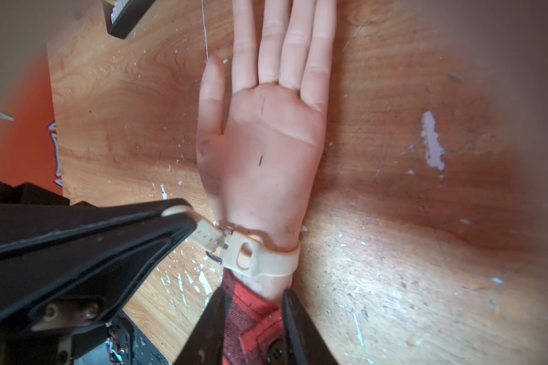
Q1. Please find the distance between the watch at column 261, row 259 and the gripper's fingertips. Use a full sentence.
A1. The gap between the jaw tips and the watch at column 261, row 259 is about 0.026 meters.

